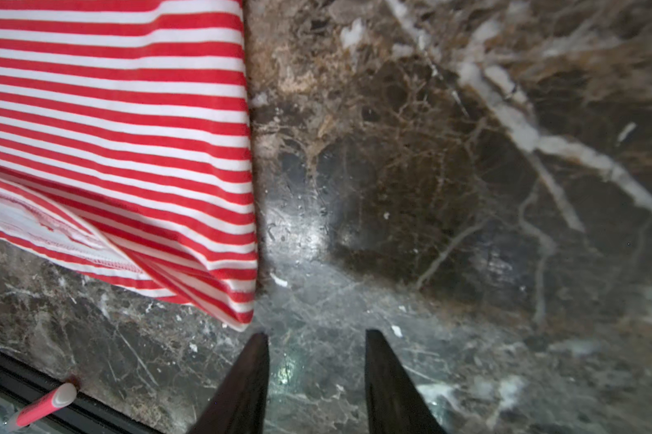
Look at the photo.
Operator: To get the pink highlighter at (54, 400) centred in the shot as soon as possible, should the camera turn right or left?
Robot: left
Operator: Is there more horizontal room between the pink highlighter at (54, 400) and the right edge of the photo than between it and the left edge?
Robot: yes
